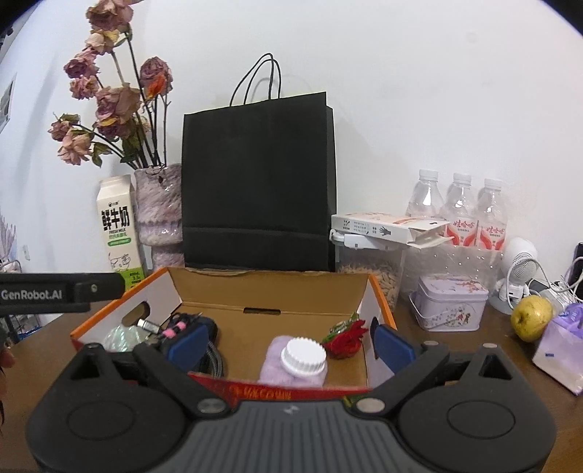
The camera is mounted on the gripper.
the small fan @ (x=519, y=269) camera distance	13 in
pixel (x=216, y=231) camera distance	17 in
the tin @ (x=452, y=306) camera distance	13 in
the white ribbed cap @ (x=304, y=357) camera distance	9 in
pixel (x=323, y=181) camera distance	14 in
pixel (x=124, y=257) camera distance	18 in
